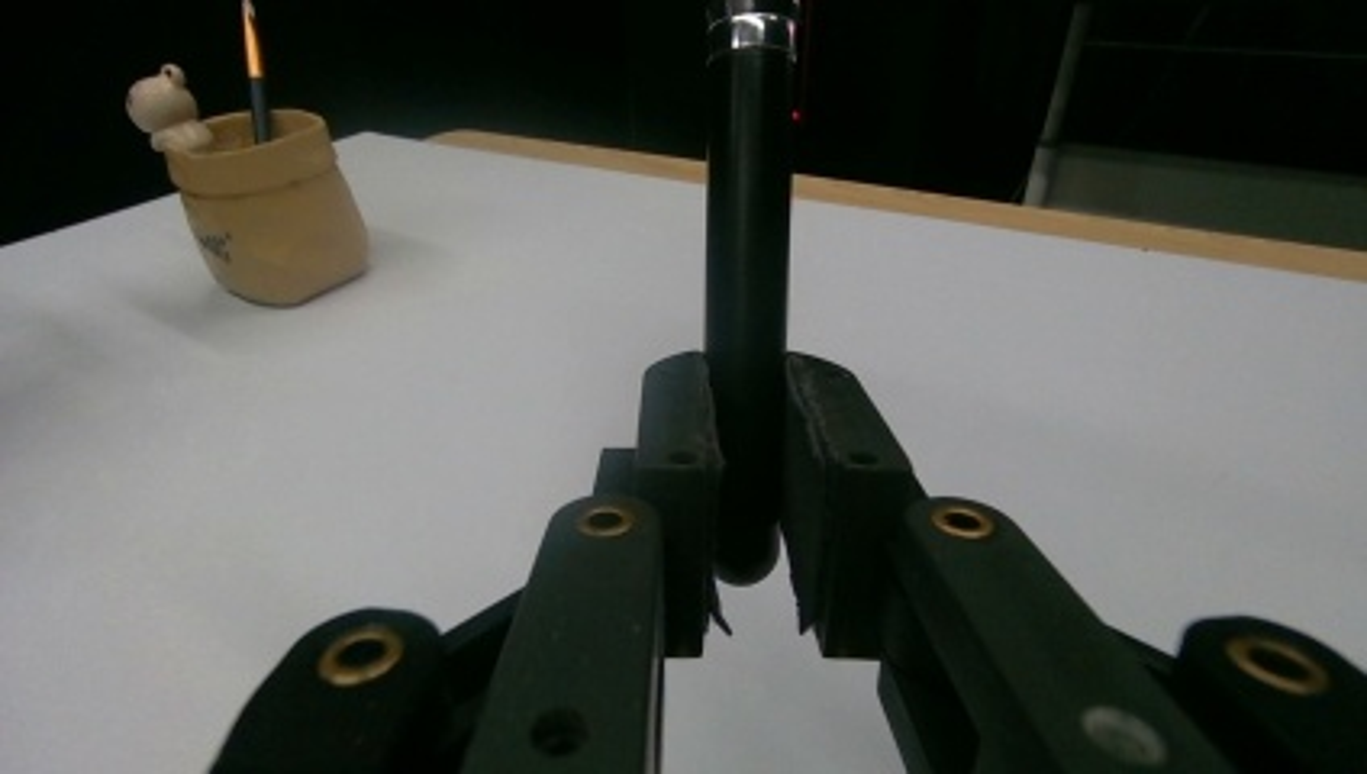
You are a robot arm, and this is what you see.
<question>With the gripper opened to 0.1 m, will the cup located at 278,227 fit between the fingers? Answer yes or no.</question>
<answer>yes</answer>
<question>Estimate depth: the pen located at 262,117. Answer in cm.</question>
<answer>34.6 cm</answer>
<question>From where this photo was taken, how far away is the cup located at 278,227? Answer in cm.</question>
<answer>32.3 cm</answer>
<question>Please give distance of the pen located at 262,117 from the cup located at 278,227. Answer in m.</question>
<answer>0.068 m</answer>
